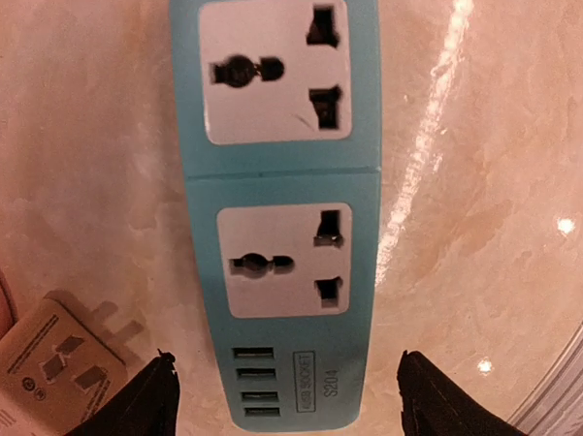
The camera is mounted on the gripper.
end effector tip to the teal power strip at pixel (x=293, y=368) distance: 0.7 centimeters
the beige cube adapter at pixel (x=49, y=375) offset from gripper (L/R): 9.3 centimeters to the left
